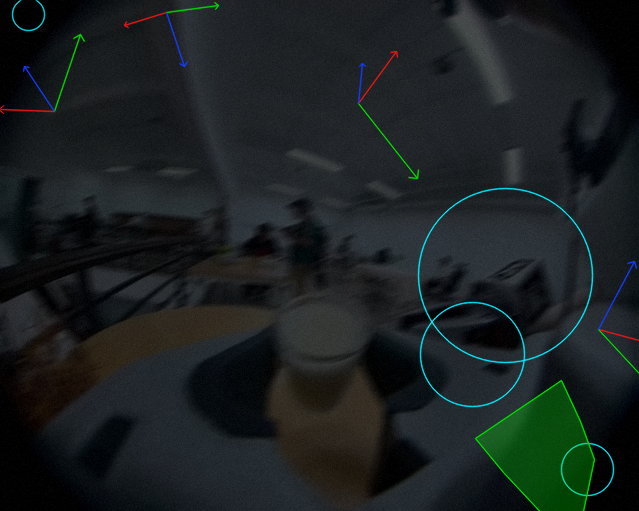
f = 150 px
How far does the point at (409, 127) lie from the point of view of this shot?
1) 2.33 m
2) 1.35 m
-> 1)
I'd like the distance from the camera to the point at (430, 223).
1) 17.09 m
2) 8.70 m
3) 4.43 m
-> 3)
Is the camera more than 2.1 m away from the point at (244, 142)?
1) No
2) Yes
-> 2)
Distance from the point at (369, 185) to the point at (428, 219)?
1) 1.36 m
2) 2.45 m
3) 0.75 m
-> 2)
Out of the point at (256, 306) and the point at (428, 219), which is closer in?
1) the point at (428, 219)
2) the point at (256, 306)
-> 2)
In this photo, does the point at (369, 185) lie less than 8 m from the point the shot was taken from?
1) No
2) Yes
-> 2)
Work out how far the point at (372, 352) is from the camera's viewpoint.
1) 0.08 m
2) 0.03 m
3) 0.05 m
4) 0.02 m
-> 1)
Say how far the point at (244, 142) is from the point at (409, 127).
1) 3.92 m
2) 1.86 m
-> 1)
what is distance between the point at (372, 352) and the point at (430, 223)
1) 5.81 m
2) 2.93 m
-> 1)
